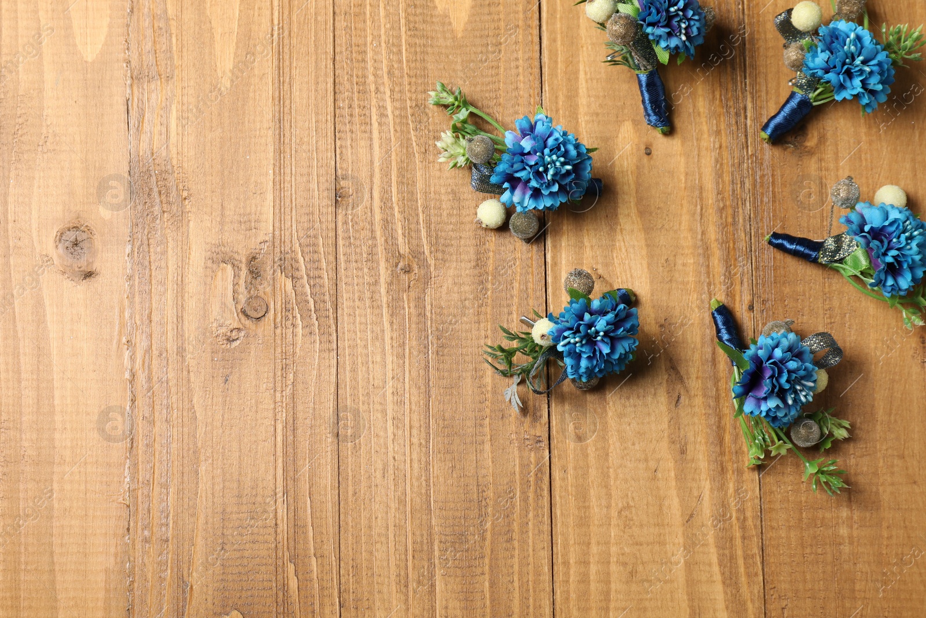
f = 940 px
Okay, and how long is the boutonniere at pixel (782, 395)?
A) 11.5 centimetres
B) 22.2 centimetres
A) 11.5 centimetres
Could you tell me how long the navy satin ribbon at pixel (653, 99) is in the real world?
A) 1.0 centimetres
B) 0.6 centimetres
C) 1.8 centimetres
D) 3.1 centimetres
D) 3.1 centimetres
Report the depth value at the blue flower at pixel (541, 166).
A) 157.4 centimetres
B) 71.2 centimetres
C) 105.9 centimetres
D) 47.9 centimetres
D) 47.9 centimetres
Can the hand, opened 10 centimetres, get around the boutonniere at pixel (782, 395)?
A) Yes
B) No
A) Yes
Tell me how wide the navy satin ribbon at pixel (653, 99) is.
1.2 centimetres
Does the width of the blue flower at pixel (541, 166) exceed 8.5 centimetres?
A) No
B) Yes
A) No
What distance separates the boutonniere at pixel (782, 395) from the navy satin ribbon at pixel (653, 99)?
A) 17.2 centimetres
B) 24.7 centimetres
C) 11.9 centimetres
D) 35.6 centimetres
A) 17.2 centimetres
